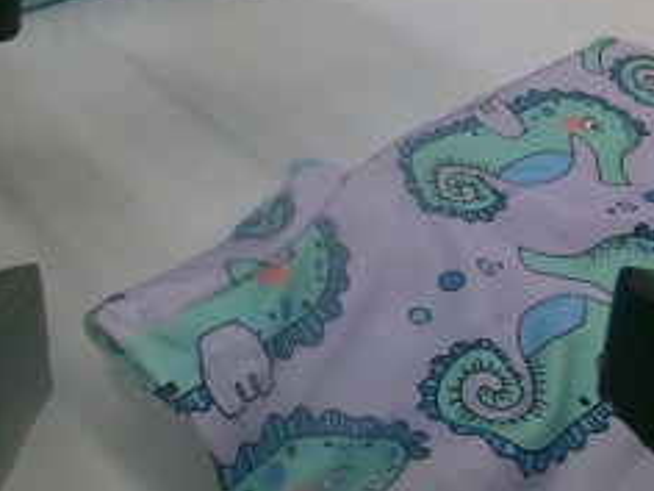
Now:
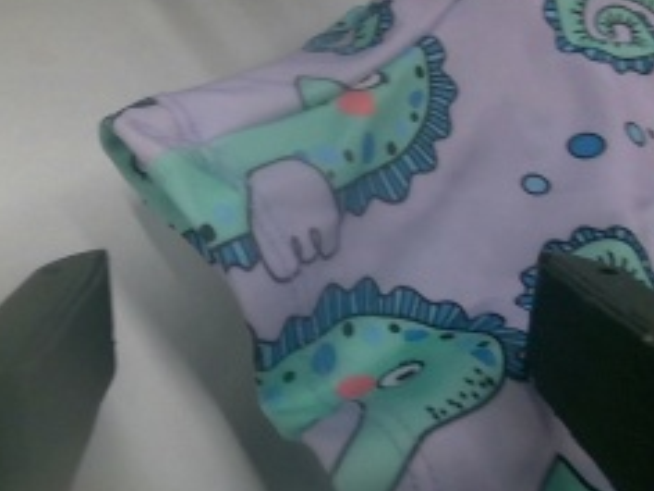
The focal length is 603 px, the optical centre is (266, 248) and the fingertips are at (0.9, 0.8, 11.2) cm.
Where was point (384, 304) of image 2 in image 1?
[317, 426]
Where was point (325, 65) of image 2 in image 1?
[247, 249]
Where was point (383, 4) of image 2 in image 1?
[286, 196]
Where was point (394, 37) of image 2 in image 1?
[296, 221]
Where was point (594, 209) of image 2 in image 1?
[464, 328]
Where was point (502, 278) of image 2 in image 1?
[405, 391]
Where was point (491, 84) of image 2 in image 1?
[375, 245]
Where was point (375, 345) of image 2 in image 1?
[314, 459]
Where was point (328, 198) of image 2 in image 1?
[260, 349]
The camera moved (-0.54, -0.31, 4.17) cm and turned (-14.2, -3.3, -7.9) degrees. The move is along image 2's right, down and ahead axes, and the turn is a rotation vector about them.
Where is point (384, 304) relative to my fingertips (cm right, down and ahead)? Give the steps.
In image 1: (317, 426)
Lens distortion: small
Without the rotation = (317, 426) rotated by (14.2, 3.3, 7.9) degrees = (335, 280)
Disparity in x = 335 - 384 = -49 px
Pixels from centre = 335 - 266 = 69 px
Depth = (focal length × move right - pixels from centre × move ahead) / disparity = (603 × (-0.54) - 69 × 4.17) / (-49) = (-325.62 - 287.73) / (-49) = -613.35 / (-49) = 12.5 cm
Right of the camera = (x - centre x) × depth / focal length = (384 - 266) × 12.5 / 603 = 2.4 cm
Down from the camera = (y - centre y) × depth / focal length = (304 - 248) × 12.5 / 603 = 1.2 cm
Offset = (right, down, depth) - fingertips = (2.4, 1.2, 12.5) - (0.9, 0.8, 11.2) = (1.5, 0.4, 1.3) cm
Between the fingers? maybe
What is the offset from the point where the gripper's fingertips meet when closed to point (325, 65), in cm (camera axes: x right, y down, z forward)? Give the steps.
In image 1: (247, 249)
Lens distortion: small
Without the rotation = (247, 249) rotated by (14.2, 3.3, 7.9) degrees = (292, 97)
Disparity in x = 292 - 325 = -33 px
Pixels from centre = 292 - 266 = 26 px
Depth = (focal length × move right - pixels from centre × move ahead) / disparity = (603 × (-0.54) - 26 × 4.17) / (-33) = (-325.62 - 108.42) / (-33) = -434.04 / (-33) = 13.2 cm
Right of the camera = (x - centre x) × depth / focal length = (325 - 266) × 13.2 / 603 = 1.3 cm
Down from the camera = (y - centre y) × depth / focal length = (65 - 248) × 13.2 / 603 = -4.0 cm
Offset = (right, down, depth) - fingertips = (1.3, -4.0, 13.2) - (0.9, 0.8, 11.2) = (0.4, -4.8, 2.0) cm
Between the fingers? no
